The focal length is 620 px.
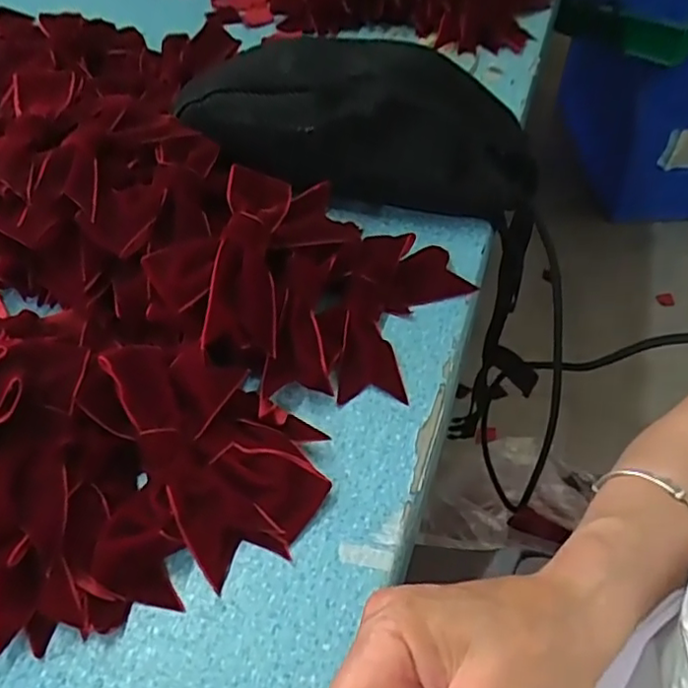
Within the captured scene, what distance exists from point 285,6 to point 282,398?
488 mm

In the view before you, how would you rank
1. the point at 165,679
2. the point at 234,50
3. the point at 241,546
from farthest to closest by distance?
the point at 234,50 > the point at 241,546 > the point at 165,679

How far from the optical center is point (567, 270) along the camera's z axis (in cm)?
143.1

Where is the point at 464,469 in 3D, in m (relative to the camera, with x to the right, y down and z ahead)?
(0.172, 0.179, 0.881)

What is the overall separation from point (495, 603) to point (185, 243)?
0.246 meters

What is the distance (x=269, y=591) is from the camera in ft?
0.985

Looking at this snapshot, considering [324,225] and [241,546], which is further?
[324,225]

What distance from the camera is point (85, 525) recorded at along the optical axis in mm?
303

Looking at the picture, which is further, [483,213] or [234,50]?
[234,50]

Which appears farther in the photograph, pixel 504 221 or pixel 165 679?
pixel 504 221

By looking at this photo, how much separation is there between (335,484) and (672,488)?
0.537 ft

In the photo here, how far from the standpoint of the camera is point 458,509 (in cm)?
79.8

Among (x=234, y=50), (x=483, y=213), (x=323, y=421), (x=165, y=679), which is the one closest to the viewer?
(x=165, y=679)

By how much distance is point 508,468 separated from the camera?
0.907 meters

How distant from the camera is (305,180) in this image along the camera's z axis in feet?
1.518

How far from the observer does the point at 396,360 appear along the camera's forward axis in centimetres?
38.0

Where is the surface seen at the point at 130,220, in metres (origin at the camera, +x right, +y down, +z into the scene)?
(-0.123, -0.071, 0.356)

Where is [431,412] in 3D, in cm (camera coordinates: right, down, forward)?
(5.1, 4.0, 36.2)

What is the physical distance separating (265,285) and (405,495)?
138mm

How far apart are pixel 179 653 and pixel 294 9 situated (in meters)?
0.613

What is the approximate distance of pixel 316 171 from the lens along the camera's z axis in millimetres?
451

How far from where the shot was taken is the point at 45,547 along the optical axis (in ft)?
0.911

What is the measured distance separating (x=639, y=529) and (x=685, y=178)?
1.282 m
